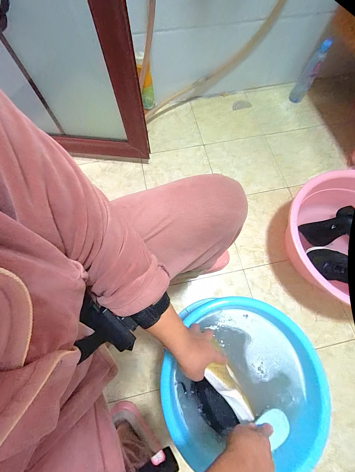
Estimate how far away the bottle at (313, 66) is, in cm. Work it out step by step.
Edges: (329, 37), (293, 103)
Physical size ≈ 34.9 cm
Size in the image = √((329 − 293)² + (103 − 37)²) = 75 px
Focal length ≈ 190 px
Depth = focal length × physical size / size in the image = 190 × 34.9 / 75 = 88.4 cm
